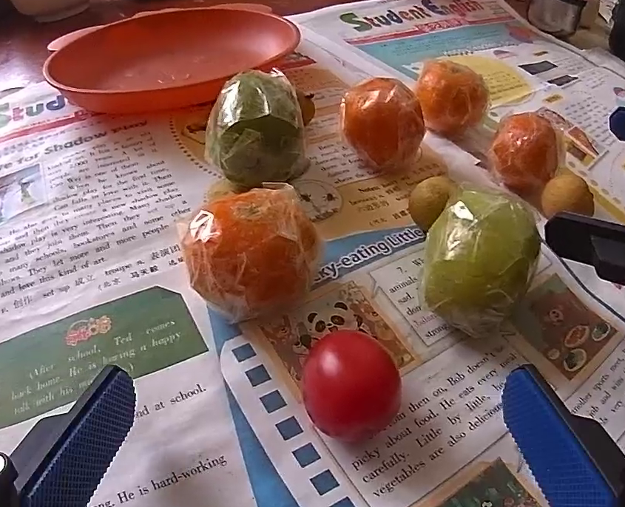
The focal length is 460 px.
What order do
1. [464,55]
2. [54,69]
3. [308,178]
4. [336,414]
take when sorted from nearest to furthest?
[336,414] < [308,178] < [54,69] < [464,55]

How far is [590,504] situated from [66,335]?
15.2 centimetres

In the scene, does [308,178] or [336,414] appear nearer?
[336,414]

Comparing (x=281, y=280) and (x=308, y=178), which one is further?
(x=308, y=178)

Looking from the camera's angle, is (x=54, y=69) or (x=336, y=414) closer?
(x=336, y=414)

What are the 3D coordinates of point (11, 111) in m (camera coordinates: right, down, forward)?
(-0.187, -0.087, 0.228)

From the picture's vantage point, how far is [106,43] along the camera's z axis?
0.873 ft

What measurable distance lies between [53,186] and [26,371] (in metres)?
0.094

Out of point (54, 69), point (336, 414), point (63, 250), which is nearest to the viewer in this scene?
point (336, 414)

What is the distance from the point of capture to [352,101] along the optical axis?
0.634 feet

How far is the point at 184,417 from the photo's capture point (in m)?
0.122

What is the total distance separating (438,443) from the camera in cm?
12.1

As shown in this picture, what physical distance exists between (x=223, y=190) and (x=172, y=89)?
0.062 m

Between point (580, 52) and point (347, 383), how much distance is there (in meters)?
0.454

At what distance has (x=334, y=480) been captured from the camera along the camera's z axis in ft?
0.371

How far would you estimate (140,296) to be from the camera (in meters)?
0.150

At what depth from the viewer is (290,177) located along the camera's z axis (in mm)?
201

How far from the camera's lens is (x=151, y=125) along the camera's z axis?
0.220 meters

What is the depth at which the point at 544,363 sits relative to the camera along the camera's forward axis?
5.55 inches

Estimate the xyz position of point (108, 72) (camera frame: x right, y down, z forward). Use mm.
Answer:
(-133, -118, 259)

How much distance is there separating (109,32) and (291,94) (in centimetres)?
18.4

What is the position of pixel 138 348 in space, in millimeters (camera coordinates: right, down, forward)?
(-55, 30, 136)

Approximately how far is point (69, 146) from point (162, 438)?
0.160 m
